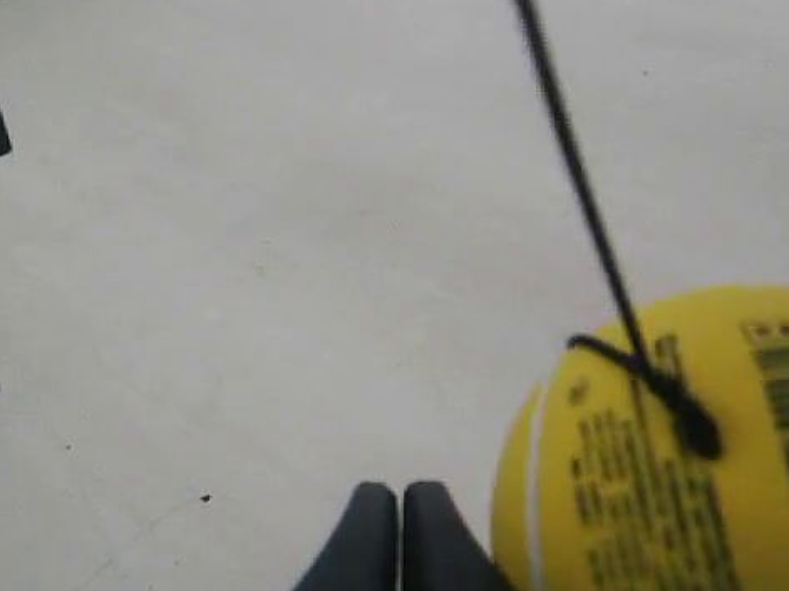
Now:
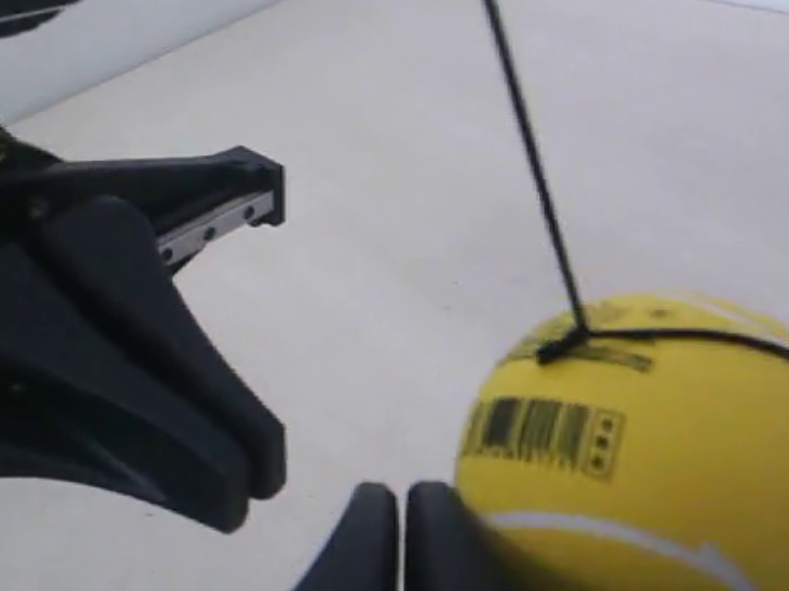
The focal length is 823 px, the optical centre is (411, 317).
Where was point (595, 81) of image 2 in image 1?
[383, 26]
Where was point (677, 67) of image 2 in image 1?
[460, 7]
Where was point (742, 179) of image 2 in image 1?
[525, 112]
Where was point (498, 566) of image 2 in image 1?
on the gripper
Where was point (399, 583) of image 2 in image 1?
on the gripper
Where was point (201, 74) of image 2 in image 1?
out of view
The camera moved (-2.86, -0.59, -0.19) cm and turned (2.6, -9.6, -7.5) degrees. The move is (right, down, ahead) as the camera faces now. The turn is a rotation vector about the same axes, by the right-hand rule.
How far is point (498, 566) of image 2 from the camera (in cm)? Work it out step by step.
Match in image 1: it moves with the camera, so can't triangulate
Depth: about 9.1 cm
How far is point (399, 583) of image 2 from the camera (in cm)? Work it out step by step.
Match in image 1: it moves with the camera, so can't triangulate
Depth: about 9.7 cm
